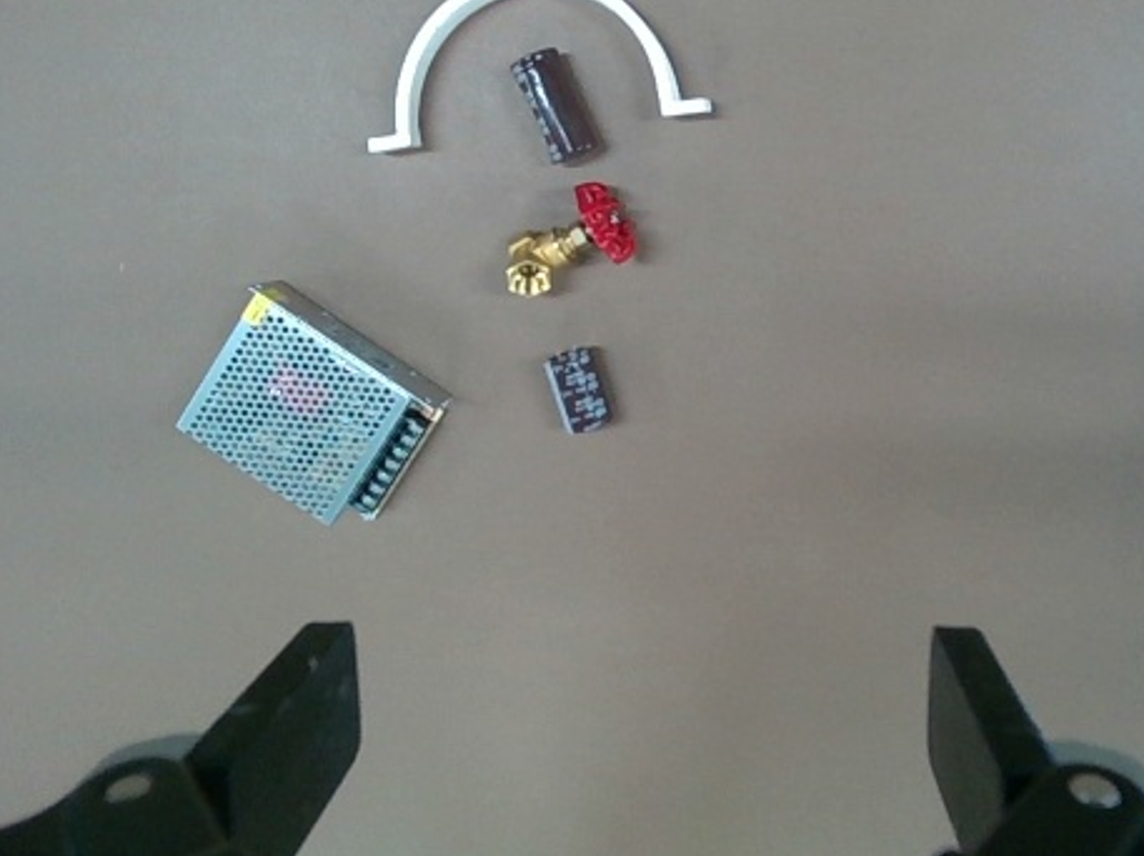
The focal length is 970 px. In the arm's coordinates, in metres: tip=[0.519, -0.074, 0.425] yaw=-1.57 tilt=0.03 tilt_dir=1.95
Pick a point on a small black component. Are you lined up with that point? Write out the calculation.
Small black component: pixel (541, 76)
Going straight down, the gripper lands at: (708, 344)
Error right in the picture ≈ -0.090 m
Error up in the picture ≈ 0.160 m
Picture right, in the arm's axes = (cos(yaw), sin(yaw)) = (cos(-1.57), sin(-1.57)) = (0.001, -1.000)
Picture up, in the arm's axes = (-sin(yaw), cos(yaw)) = (1.000, 0.001)
Move = error right × picture right + error up × picture up = -0.090 × (0.001, -1.000) + 0.160 × (1.000, 0.001) = (0.160, 0.090) m
New position = tip + move = (0.519, -0.074) + (0.160, 0.090) = (0.679, 0.016) m
Distance to move = √(0.160² + 0.090²) = 0.184 m
Lined up (within 0.02 m)? 0.184 ≥ 0.02, so no
